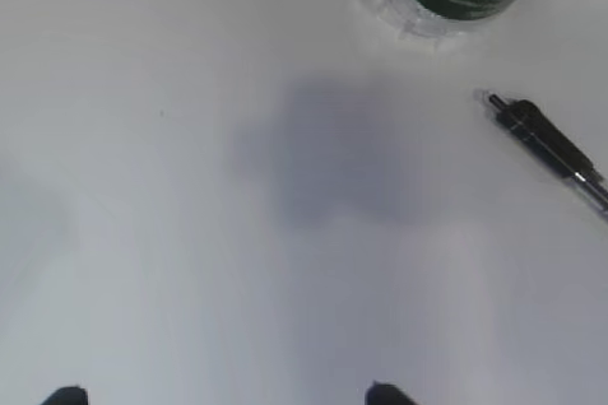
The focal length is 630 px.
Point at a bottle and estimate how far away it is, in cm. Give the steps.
Location: (435, 9)
Edges: (385, 8), (505, 8)
Size in pixels = 505 - 385 = 120 px
Actual size ≈ 5.1 cm
Depth = focal length * actual size / size in pixels = 630 * 5.1 / 120 = 26.8 cm
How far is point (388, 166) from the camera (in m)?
0.290
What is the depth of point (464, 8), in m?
0.265
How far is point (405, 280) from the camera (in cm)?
29.0
